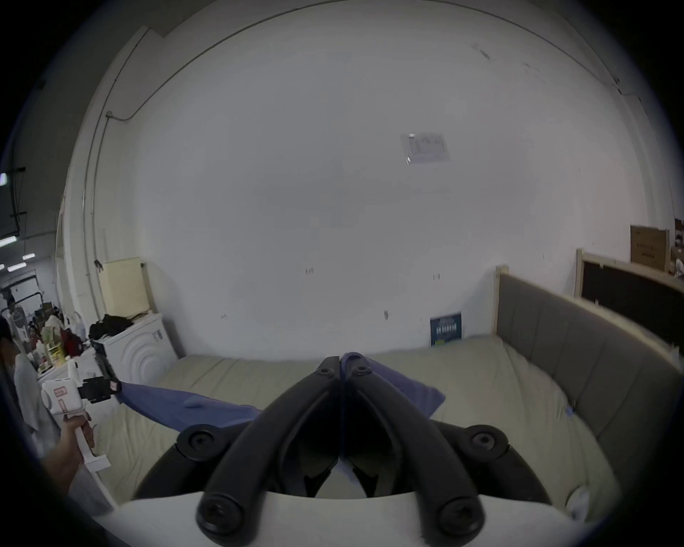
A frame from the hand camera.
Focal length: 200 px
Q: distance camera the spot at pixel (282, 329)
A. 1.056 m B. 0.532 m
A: A
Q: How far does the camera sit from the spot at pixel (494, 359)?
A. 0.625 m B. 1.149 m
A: A
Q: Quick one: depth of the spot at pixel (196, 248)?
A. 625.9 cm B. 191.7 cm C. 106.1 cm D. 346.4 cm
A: C
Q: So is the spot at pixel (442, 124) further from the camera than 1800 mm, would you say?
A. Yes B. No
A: B
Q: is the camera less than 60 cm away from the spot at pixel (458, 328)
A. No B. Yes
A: A
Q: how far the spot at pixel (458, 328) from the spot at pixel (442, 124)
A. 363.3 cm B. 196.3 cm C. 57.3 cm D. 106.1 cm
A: D
